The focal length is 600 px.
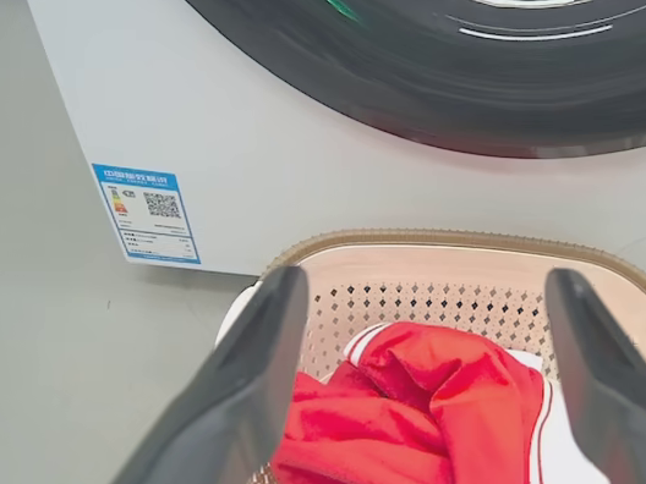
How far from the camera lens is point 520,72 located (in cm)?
31.3

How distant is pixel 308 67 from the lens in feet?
1.114

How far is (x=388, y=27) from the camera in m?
0.317

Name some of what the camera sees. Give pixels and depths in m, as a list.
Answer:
- washing machine door (242, 4): 0.322 m

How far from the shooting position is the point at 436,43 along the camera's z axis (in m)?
0.316

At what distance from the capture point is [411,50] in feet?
1.053
